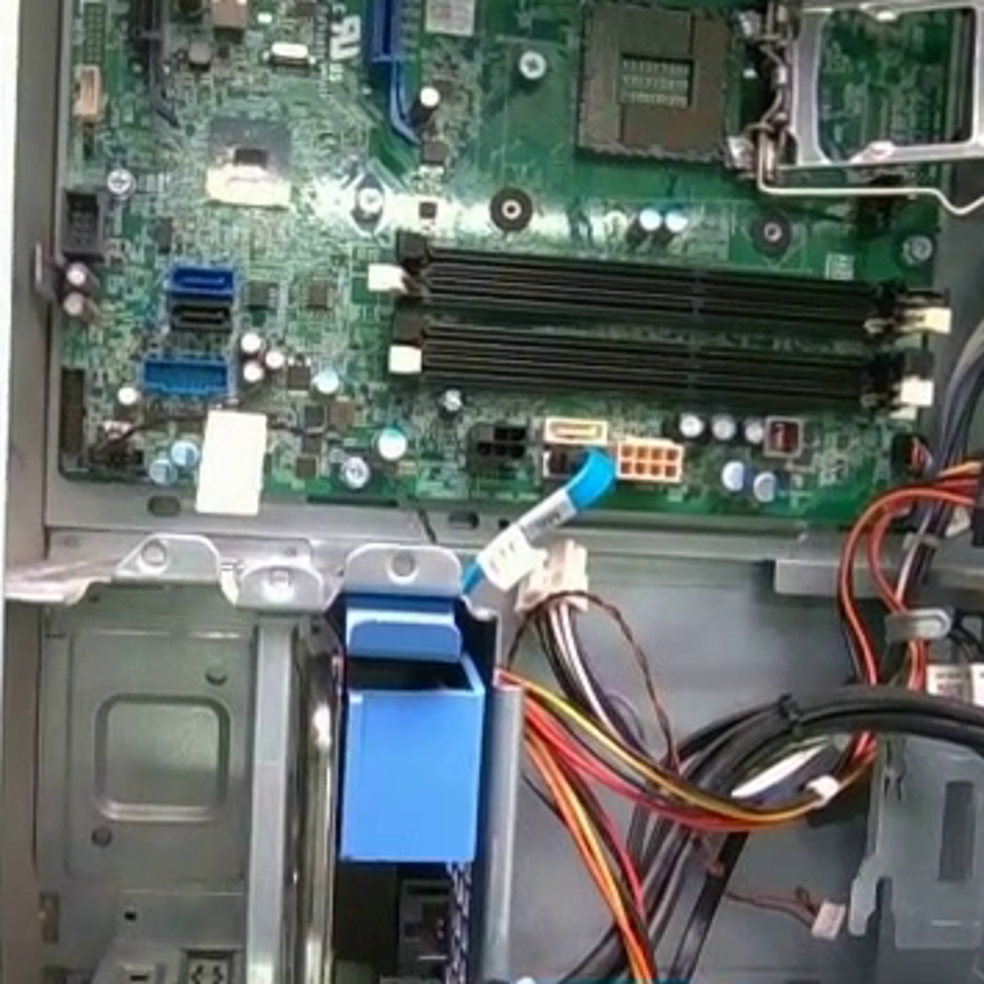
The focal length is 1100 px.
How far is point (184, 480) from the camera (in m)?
0.30
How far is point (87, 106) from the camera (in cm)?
28.4
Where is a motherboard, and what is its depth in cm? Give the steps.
Position in the image: (406, 195)
Endpoints: (59, 194), (935, 226)
Span in pixels = sqrt((935 - 59)**2 + (226 - 194)**2) = 877 px
True span ~ 24.5 cm
Depth = focal length * true span / span in pixels = 1100 * 24.5 / 877 = 30.7 cm
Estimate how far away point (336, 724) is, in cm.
17.0
